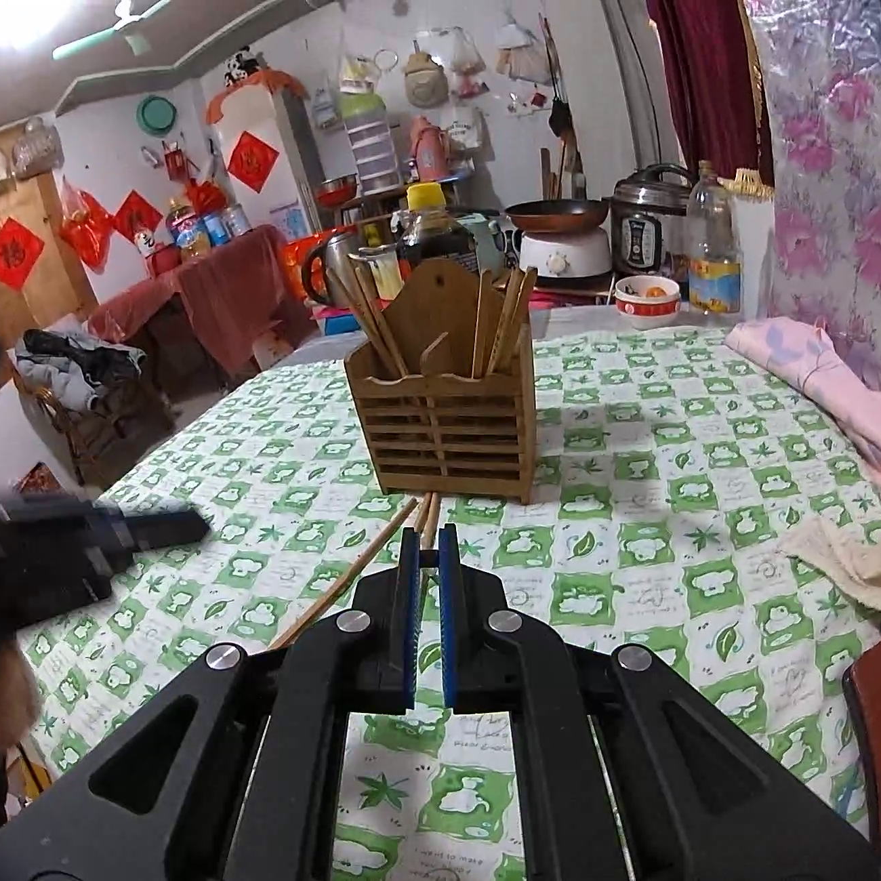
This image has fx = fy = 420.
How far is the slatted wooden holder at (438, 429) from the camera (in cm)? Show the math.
Real size: about 20.1 cm
Edge pixels: (440, 260), (440, 492)
Size in the image = 492 - 260 = 232 px
Depth = focal length * real size / size in the image = 420 * 20.1 / 232 = 36.4 cm
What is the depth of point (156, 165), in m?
2.011
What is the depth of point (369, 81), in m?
1.837
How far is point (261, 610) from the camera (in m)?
0.290
